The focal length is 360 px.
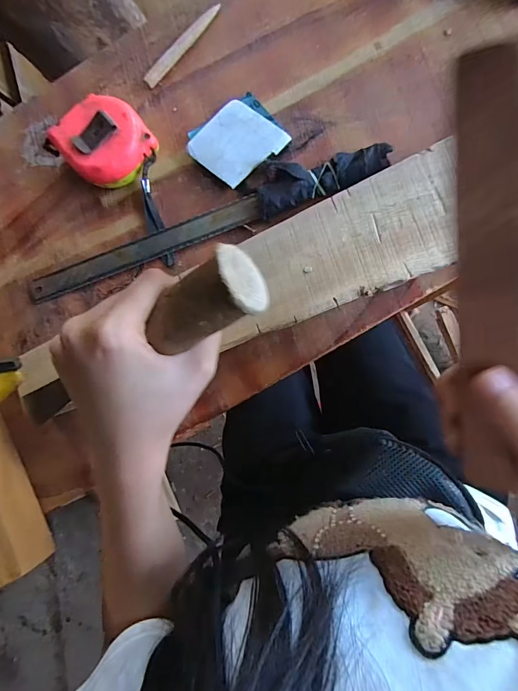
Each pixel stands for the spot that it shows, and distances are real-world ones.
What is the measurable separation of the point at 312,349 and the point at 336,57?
240 mm

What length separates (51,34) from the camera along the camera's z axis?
818 millimetres

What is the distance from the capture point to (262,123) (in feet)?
0.967

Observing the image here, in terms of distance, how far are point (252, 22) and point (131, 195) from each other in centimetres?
17.9

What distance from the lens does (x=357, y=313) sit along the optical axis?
278 millimetres

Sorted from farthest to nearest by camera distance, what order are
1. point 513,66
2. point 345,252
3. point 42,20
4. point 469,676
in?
1. point 42,20
2. point 345,252
3. point 469,676
4. point 513,66

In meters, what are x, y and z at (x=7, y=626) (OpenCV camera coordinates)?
(-0.831, 0.927, 1.203)

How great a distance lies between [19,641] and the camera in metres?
1.199

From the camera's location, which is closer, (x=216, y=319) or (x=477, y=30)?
(x=216, y=319)

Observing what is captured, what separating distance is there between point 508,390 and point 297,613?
6.38 inches

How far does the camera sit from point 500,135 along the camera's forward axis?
0.146 metres

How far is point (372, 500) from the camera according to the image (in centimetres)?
31.4

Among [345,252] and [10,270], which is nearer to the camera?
[345,252]

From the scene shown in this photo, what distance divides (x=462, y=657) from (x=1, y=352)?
1.231 ft

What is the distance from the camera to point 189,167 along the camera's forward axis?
304 millimetres

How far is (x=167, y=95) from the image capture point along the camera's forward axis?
0.312m

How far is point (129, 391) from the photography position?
7.30 inches

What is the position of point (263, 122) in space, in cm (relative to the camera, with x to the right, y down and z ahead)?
(0.3, -18.0, 29.5)

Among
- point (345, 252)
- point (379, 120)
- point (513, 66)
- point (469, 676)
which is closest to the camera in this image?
point (513, 66)

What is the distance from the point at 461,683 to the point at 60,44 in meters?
1.214

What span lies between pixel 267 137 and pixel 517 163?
0.198m

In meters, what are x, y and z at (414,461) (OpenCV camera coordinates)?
(0.150, 0.112, 0.352)

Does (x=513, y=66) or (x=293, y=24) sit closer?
(x=513, y=66)
